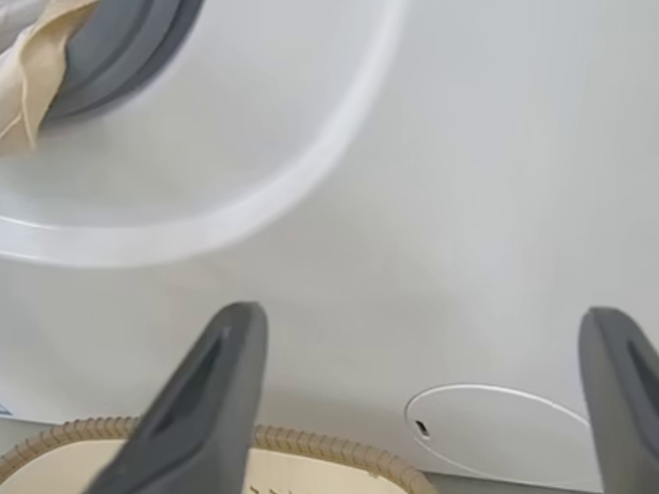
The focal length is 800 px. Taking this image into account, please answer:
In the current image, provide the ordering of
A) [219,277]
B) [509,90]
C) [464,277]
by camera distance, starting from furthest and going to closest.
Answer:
[219,277] → [464,277] → [509,90]

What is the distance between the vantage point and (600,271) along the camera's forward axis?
28.4cm

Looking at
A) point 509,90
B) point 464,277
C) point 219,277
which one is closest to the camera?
point 509,90

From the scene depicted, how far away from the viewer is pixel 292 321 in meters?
0.378

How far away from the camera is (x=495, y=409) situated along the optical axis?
1.247 feet

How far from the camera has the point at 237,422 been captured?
88mm

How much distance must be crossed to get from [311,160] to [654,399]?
22.5 cm

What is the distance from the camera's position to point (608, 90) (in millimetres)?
225

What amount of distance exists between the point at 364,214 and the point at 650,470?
0.232m

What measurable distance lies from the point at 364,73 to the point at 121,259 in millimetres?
183

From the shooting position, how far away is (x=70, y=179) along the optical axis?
1.243 ft

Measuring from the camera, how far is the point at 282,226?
1.057ft

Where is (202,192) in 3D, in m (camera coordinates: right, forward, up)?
(-0.054, 0.349, 0.024)

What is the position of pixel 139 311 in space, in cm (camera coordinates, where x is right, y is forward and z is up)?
(-9.7, 42.2, -3.4)

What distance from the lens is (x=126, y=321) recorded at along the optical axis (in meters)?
0.435

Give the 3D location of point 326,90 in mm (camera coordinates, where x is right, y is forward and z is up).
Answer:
(0, 279, 55)

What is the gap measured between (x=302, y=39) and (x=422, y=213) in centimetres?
7.8

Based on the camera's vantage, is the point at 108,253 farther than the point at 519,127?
Yes

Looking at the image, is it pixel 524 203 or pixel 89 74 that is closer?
pixel 524 203

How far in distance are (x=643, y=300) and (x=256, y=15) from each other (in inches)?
6.93

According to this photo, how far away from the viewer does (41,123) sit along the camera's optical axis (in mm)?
354

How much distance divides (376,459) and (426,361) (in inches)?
1.95

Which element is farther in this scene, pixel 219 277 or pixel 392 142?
pixel 219 277
